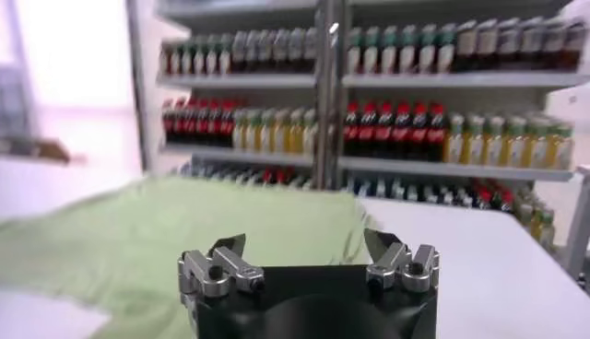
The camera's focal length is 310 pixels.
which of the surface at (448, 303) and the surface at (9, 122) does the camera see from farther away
surface at (9, 122)
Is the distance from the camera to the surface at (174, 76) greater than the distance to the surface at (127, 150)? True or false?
False.
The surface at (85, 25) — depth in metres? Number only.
2.17
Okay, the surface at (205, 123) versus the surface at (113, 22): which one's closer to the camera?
surface at (205, 123)
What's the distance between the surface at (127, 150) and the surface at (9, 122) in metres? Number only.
0.84
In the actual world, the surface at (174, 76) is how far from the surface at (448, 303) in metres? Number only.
1.18
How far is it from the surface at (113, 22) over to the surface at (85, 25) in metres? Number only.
0.23
